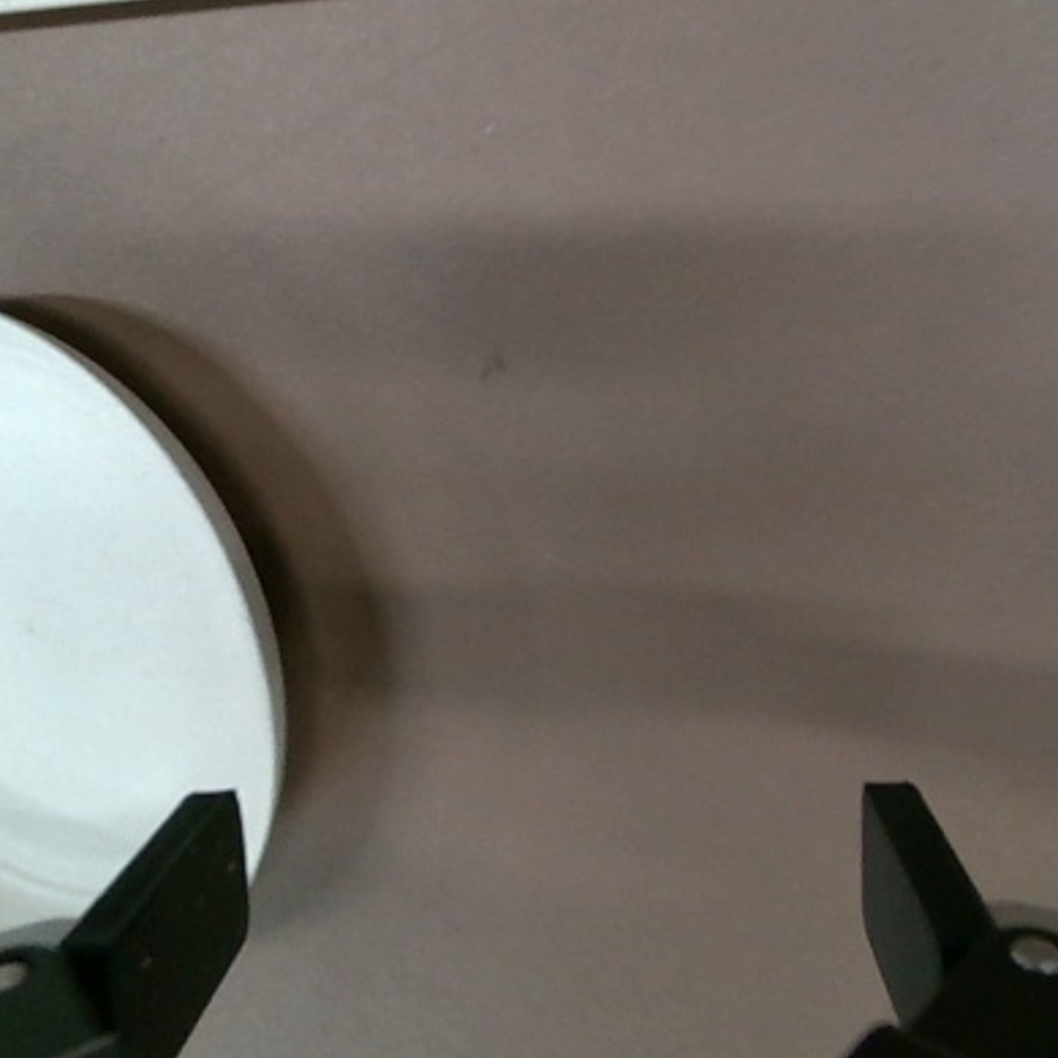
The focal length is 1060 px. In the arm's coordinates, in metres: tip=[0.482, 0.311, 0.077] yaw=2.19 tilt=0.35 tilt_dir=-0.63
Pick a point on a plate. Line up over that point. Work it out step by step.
Plate: at (9, 635)
Spot straight below the gripper: (687, 615)
Offset right in the image: about -0.204 m
Offset up in the image: about -0.031 m
Image right, in the arm's axes = (cos(yaw), sin(yaw)) = (cos(2.19), sin(2.19)) = (-0.580, 0.814)
Image up, in the arm's axes = (-sin(yaw), cos(yaw)) = (-0.814, -0.580)
Move = offset right * image right + offset up * image up = -0.204 * (-0.580, 0.814) + (-0.031) * (-0.814, -0.580) = (0.144, -0.148) m
New position = tip + move = (0.482, 0.311) + (0.144, -0.148) = (0.626, 0.163) m
Distance to move = sqrt(0.144^2 + (-0.148)^2) = 0.206 m
Lined up before moving (within 0.02 m)? 0.206 >= 0.02, so no
